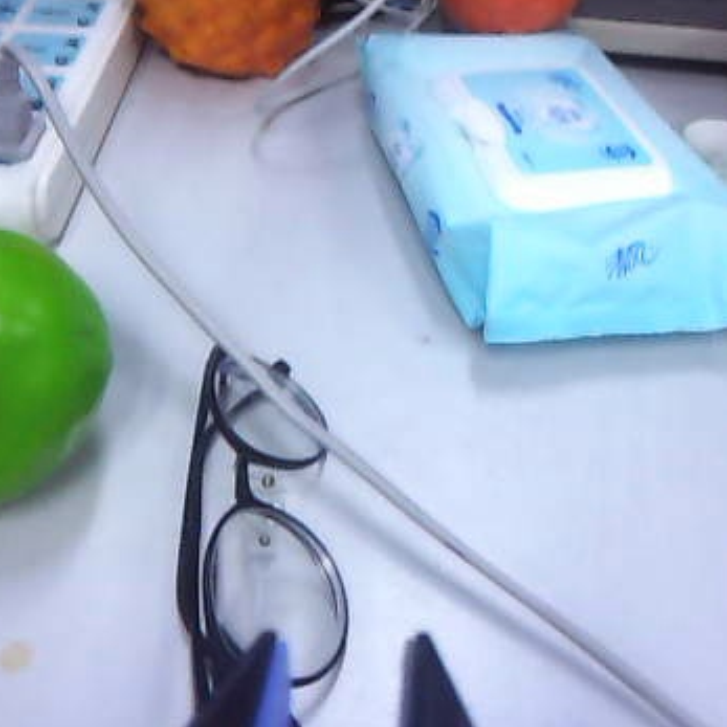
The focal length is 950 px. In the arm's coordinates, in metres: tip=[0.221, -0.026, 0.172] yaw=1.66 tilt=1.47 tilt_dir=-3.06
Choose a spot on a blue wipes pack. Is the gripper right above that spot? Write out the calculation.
Blue wipes pack: pixel (558, 191)
Where the gripper would land: below the image
Error right in the image ≈ 0.058 m
Error up in the image ≈ 0.264 m
Image right, in the arm's axes = (cos(yaw), sin(yaw)) = (cos(1.66), sin(1.66)) = (-0.089, 0.996)
Image up, in the arm's axes = (-sin(yaw), cos(yaw)) = (-0.996, -0.089)
Move = error right × image right + error up × image up = 0.058 × (-0.089, 0.996) + 0.264 × (-0.996, -0.089) = (-0.268, 0.034) m
Target = tip + move = (0.221, -0.026) + (-0.268, 0.034) = (-0.047, 0.008) m
Length of the move = √((-0.268)² + 0.034²) = 0.270 m
Lined up (within 0.02 m)? 0.270 ≥ 0.02, so no
